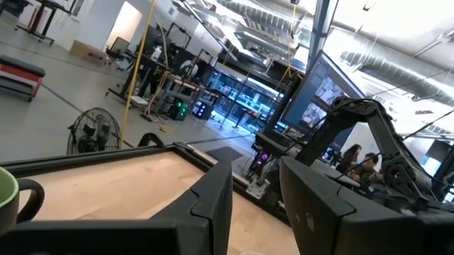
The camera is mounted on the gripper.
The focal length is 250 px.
What move in the gripper's own frame would carry the fingertips to the dark green mug? In m, please.
Answer: left by 0.211 meters, down by 0.073 meters, forward by 0.085 meters
